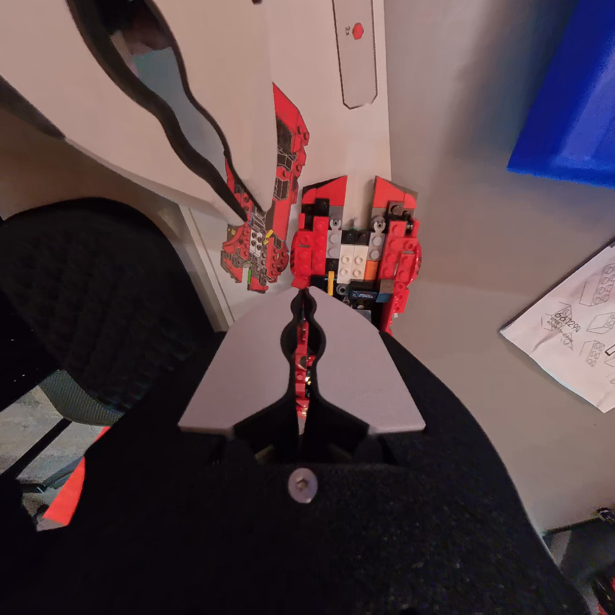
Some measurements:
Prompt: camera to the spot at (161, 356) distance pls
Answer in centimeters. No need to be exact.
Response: 19 cm.

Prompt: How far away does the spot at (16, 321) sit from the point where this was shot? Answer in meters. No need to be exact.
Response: 0.19 m.

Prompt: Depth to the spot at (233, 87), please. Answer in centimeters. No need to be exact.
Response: 7 cm.

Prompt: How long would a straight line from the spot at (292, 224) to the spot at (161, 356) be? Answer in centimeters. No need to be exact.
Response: 14 cm.

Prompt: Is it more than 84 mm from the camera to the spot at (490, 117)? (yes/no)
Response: Yes.

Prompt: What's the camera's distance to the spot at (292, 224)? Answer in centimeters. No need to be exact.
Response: 16 cm.

